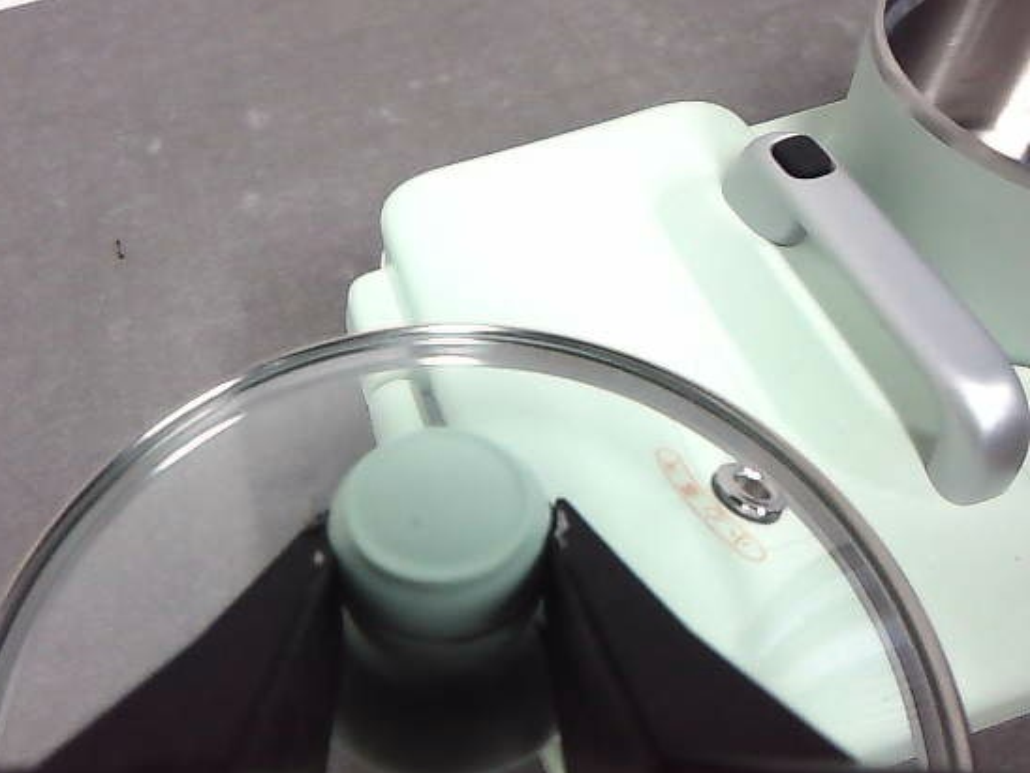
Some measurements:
Operator: Horizontally in the photo, is the path from the lid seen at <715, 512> to the mint-green knob to the right or to the left?
Options: left | right
Robot: left
Operator: For the mint-green knob seen at <438, 521> to reach the location of the chrome handle seen at <936, 362>, what distances along the camera's left/right, up/down and forward/back are needed?
Options: right by 5.7 inches, up by 0.6 inches and forward by 5.5 inches | left by 5.7 inches, up by 0.6 inches and forward by 5.5 inches
Robot: right by 5.7 inches, up by 0.6 inches and forward by 5.5 inches
Operator: To be at the mint-green knob, must the lid go farther from the camera or closer to it?
Options: farther | closer
Robot: closer
Operator: Is the mint-green knob narrow enough for the fingers, given they open to 2 inches?
Options: Yes | No
Robot: Yes
